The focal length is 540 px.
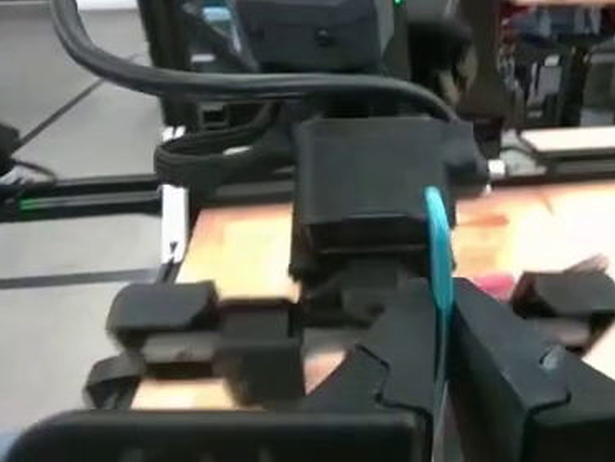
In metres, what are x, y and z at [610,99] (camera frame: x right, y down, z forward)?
(1.634, -0.707, 2.647)

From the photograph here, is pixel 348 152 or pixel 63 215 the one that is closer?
pixel 348 152

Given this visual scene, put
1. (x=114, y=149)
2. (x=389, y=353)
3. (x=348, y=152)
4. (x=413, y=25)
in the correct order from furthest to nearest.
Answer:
(x=114, y=149) → (x=413, y=25) → (x=348, y=152) → (x=389, y=353)

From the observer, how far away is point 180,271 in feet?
1.847

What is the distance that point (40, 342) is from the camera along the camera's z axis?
1.828 meters

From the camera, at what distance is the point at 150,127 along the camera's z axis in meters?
3.307

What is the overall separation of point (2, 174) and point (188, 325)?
0.570 meters

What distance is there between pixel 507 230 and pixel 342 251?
43.5 cm

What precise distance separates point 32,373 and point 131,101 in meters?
2.457

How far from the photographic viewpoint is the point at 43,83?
4132mm

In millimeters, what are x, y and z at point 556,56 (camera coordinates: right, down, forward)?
(1282, -898, 2562)

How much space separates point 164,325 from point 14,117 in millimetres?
3831

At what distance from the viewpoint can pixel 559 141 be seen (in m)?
0.721

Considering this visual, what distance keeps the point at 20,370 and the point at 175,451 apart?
1.913 metres

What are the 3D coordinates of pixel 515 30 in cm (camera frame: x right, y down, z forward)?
(118.1, -114.3, 285.5)

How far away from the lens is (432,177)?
16.6cm

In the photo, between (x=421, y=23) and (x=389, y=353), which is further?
(x=421, y=23)

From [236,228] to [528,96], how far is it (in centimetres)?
250.7

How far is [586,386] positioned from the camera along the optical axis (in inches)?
2.34

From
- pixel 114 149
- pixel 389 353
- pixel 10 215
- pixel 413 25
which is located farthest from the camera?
pixel 114 149

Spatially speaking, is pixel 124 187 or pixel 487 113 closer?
pixel 487 113

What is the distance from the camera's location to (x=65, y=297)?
2.023 metres

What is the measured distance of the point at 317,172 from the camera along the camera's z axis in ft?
0.578
